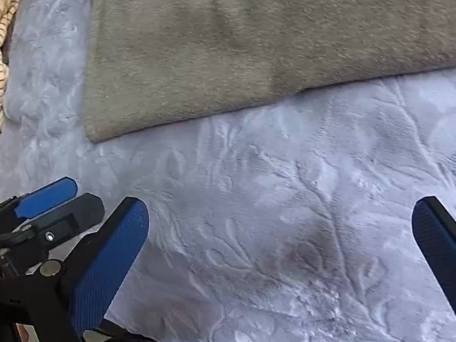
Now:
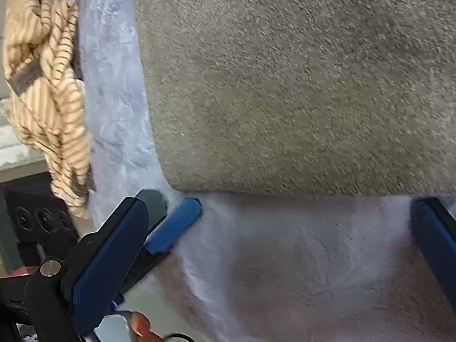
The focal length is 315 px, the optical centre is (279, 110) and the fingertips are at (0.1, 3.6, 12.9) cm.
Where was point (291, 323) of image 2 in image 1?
[158, 215]
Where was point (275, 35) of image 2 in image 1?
[181, 37]
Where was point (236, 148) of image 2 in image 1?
[145, 96]
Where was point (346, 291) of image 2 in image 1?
[194, 181]
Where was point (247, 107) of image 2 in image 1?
[157, 74]
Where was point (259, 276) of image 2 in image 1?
[139, 191]
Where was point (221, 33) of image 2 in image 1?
[153, 33]
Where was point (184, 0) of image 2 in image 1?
[134, 12]
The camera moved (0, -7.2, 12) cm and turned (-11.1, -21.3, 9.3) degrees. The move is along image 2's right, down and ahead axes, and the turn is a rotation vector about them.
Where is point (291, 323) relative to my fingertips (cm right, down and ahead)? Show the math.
Match in image 1: (158, 215)
Lens distortion: too large to triangulate
Estimated depth ≈ 14.9 cm
Right of the camera ≈ 0.7 cm
Down from the camera ≈ 12.1 cm
Offset = (right, down, depth) - fingertips = (0.7, 12.1, 14.9) - (0.1, 3.6, 12.9) = (0.6, 8.5, 2.0) cm
Between the fingers? no
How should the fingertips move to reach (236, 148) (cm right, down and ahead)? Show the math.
Match in image 1: (145, 96)
Lens distortion: small
Without the rotation = (145, 96) rotated by (11.1, 21.3, -9.3) degrees = (263, 48)
Shift in y = 48 - 148 = -100 px
Pixels from centre = 48 - 110 = -62 px
Depth = (focal length * move down - pixels from centre * move ahead) / shift = (315 * (-7.2) - (-62) * 12) / (-100) = (-2268 - (-744)) / (-100) = -1524 / (-100) = 15.2 cm
Right of the camera = (x - centre x) * depth / focal length = (236 - 279) * 15.2 / 315 = -2.1 cm
Down from the camera = (y - centre y) * depth / focal length = (148 - 110) * 15.2 / 315 = 1.8 cm
Offset = (right, down, depth) - fingertips = (-2.1, 1.8, 15.2) - (0.1, 3.6, 12.9) = (-2.2, -1.8, 2.3) cm
Between the fingers? no
